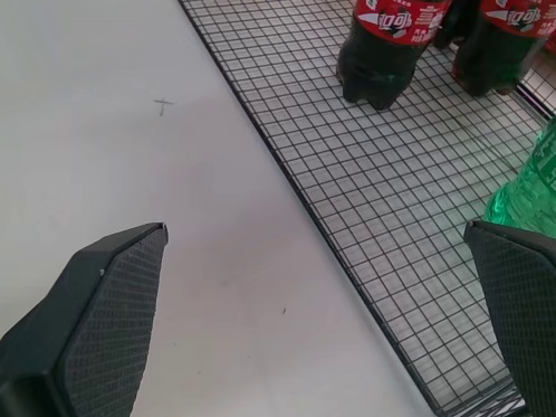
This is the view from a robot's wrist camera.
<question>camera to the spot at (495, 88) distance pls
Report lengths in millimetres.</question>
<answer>Around 379 mm.</answer>
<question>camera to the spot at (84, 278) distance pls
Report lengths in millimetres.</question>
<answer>Around 69 mm.</answer>
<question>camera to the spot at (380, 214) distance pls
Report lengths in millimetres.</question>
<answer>Around 297 mm.</answer>
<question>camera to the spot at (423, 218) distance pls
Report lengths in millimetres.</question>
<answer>Around 302 mm.</answer>
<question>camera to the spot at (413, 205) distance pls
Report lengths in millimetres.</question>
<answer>Around 307 mm.</answer>
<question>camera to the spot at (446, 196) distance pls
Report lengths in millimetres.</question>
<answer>Around 318 mm.</answer>
